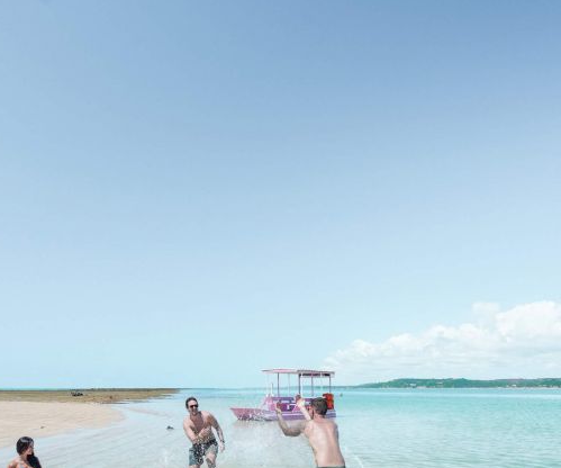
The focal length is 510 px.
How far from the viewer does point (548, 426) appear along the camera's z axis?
41313 mm

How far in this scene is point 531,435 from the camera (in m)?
33.4

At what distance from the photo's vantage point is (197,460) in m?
14.2

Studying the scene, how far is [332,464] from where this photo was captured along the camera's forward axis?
31.2 feet

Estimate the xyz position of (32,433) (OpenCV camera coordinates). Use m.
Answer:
(-13.51, 10.91, 25.20)

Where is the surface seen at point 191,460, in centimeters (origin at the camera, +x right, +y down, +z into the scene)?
(-263, 671, 1418)

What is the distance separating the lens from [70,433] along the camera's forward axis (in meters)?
26.0

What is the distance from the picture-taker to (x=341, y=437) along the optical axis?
30.2m

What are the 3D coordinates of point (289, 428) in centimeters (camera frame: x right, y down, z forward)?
(15, 389, 990)

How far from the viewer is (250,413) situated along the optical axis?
37288 millimetres

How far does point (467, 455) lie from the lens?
22935mm

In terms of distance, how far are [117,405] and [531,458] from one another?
5392 centimetres

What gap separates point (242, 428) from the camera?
3576 centimetres
